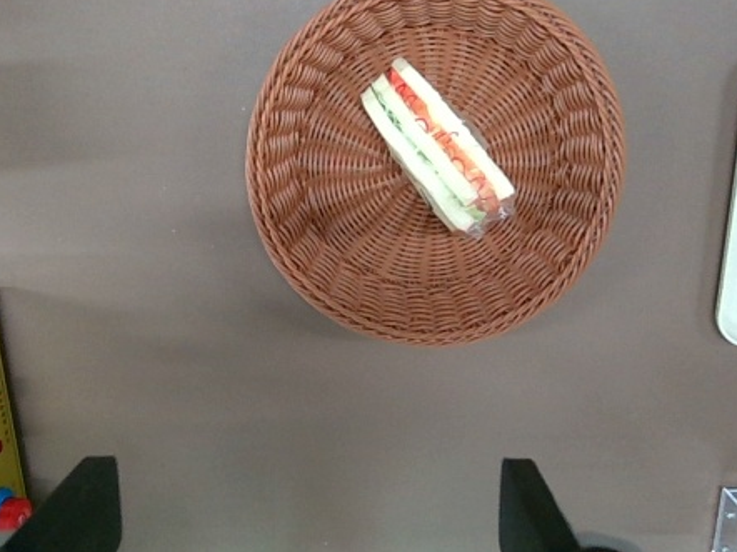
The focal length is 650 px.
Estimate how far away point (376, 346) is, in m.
0.60
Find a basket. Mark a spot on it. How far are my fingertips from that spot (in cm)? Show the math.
Where the fingertips would meet: pixel (315, 467), depth ≈ 16.3 cm
Basket: pixel (345, 225), depth ≈ 56.0 cm
Forward = object depth − fingertip depth = 56.0 − 16.3 = 39.7 cm
Right of the fingertips ≈ -0.3 cm
Down from the fingertips ≈ -8.2 cm
Distance = √(forward² + right² + down²) = √(39.7² + (-0.3)² + (-8.2)²) = 40.5 cm
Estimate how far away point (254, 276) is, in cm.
58.5
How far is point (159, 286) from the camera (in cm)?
58.9
